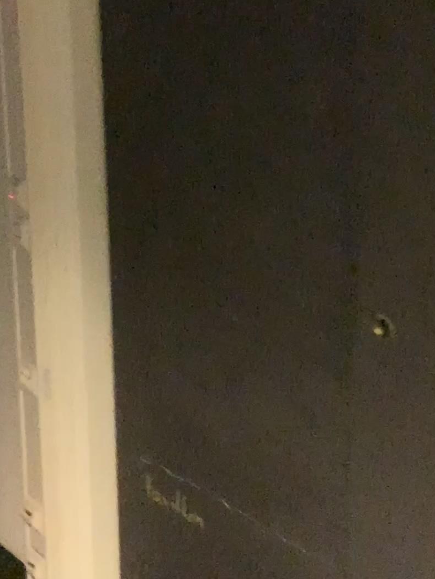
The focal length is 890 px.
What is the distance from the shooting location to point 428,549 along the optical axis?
1592 mm

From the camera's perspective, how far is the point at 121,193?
2227mm

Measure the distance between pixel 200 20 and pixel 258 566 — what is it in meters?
1.22

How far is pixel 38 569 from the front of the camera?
2.52 metres

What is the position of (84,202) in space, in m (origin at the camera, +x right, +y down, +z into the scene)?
(-0.34, -0.22, 2.26)

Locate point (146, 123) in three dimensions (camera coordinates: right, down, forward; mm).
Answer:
(-169, -395, 2091)

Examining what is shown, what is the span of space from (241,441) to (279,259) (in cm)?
45

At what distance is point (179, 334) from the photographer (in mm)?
2131

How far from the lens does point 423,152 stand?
1449 millimetres

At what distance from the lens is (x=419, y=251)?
1494 millimetres

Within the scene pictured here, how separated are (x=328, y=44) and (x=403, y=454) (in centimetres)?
75

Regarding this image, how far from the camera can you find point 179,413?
219 cm

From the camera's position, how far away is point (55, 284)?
7.63ft

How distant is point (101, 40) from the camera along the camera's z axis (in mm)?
2176

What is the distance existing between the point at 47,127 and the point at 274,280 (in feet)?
2.58

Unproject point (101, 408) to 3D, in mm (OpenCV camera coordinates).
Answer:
(-310, 316, 2404)
